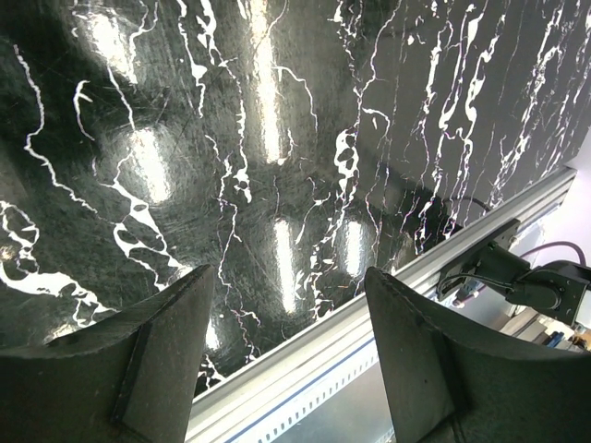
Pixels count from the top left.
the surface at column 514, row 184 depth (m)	0.533
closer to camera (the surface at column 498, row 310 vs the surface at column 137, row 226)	surface at column 137, row 226
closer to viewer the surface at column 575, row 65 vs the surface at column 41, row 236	surface at column 41, row 236
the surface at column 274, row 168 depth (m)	0.251
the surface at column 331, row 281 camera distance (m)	0.362
